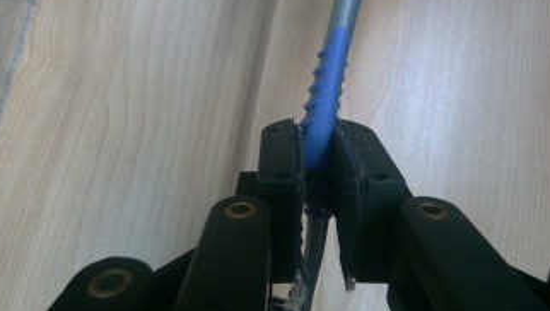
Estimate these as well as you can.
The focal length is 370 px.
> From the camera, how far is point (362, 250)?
Its depth is about 7.9 cm.
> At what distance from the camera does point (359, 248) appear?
About 7.9 cm.
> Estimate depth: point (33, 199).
The depth is 18.7 cm.
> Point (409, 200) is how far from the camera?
Roughly 7.5 cm.
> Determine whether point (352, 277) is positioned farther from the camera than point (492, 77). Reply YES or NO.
NO
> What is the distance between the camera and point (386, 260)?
The depth is 8.0 cm.
